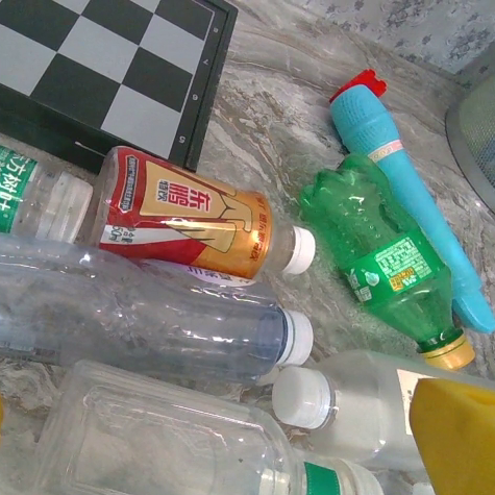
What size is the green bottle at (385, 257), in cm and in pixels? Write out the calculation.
True size ≈ 15.8 cm
Opposite edges: (324, 170), (462, 366)
Size in pixels = √((462 - 324)² + (366 - 170)²) = 240 px
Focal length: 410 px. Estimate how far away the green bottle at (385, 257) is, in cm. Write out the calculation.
Distance = focal length · true size / size in pixels = 410 · 15.8 / 240 = 27.0 cm
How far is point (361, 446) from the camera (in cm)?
20.4
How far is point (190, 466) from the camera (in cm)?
15.5
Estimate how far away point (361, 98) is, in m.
0.35
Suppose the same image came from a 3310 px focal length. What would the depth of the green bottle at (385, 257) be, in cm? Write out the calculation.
Distance = focal length · true size / size in pixels = 3310 · 15.8 / 240 = 217.9 cm
